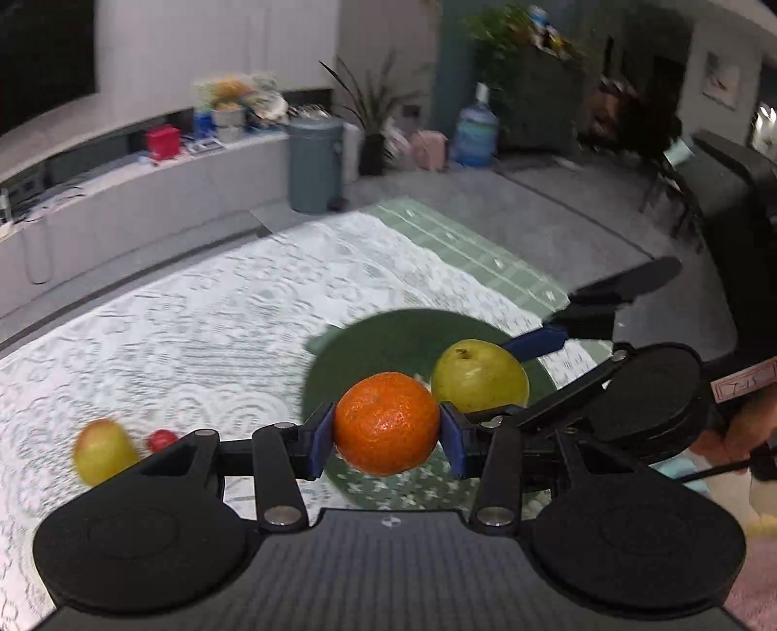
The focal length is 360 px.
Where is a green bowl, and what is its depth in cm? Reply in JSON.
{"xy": [406, 340], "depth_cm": 33.1}
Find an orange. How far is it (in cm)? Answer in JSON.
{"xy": [387, 419], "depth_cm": 13.1}
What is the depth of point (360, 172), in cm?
188.3
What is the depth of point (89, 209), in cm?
98.6
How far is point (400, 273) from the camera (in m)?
0.507
